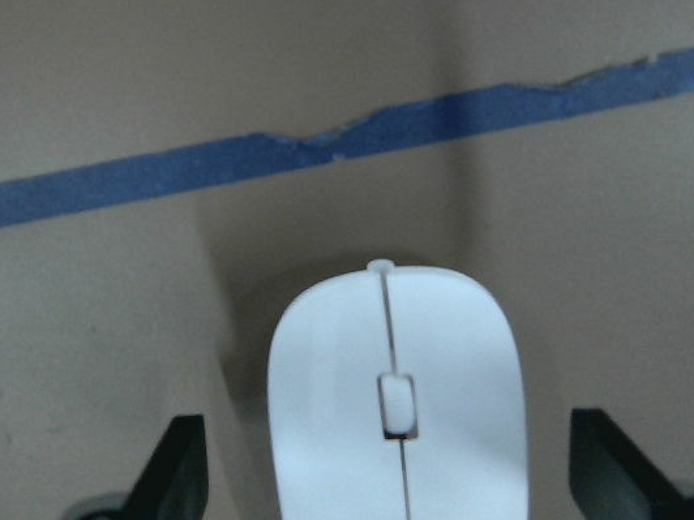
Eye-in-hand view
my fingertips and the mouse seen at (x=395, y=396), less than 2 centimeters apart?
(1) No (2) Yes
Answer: 1
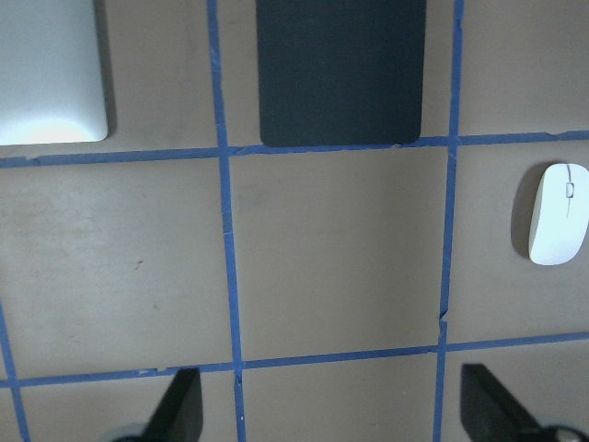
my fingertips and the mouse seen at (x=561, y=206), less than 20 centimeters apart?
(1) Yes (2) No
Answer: 2
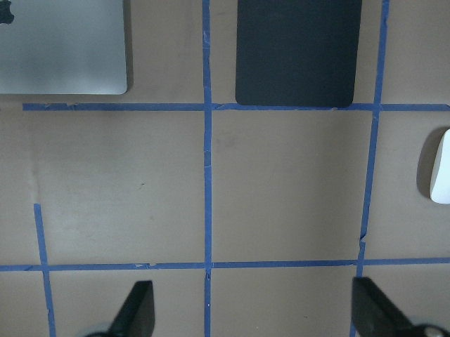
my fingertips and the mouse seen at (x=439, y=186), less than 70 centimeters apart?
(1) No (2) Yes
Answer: 2
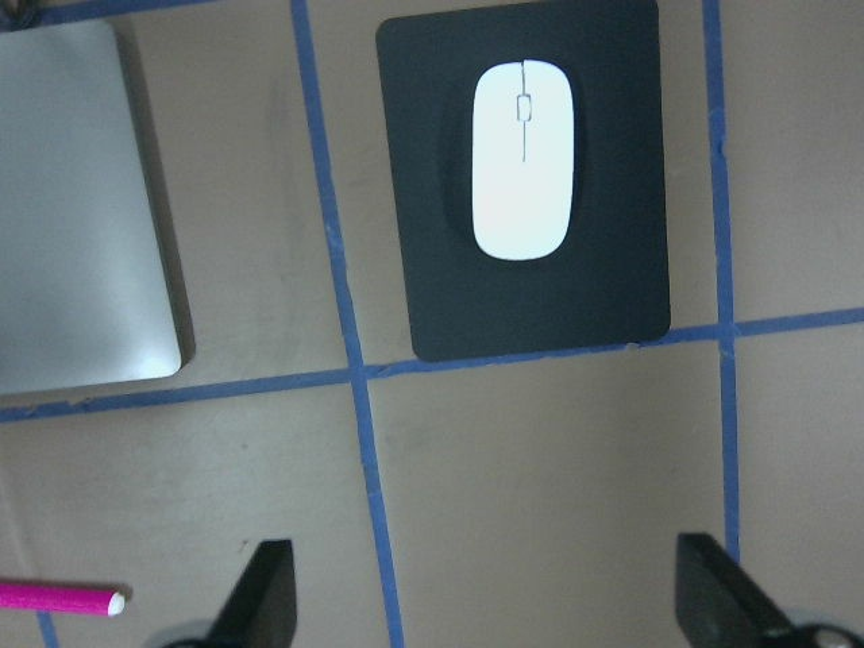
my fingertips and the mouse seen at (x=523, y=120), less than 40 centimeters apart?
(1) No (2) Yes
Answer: 2
